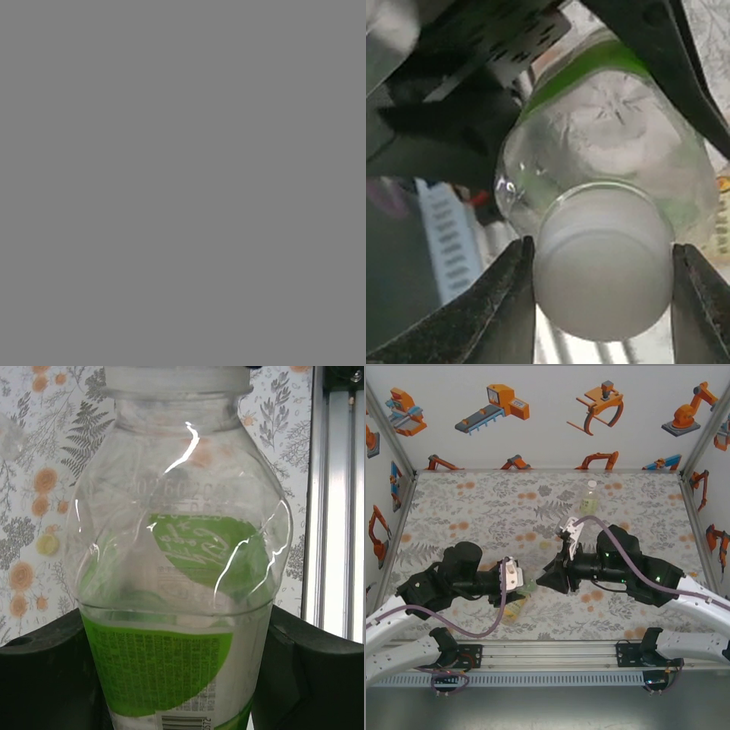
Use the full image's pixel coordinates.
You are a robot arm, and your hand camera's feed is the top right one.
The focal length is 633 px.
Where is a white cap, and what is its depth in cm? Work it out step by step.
Position in the image: (604, 265)
Endpoints: (603, 186), (603, 340)
Apparent size = 340 - 186 = 154 px
True size ≈ 3.5 cm
Depth = focal length × true size / apparent size = 633 × 3.5 / 154 = 14.4 cm
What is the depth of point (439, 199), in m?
0.554
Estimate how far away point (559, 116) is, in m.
0.176
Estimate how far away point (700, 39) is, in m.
0.529
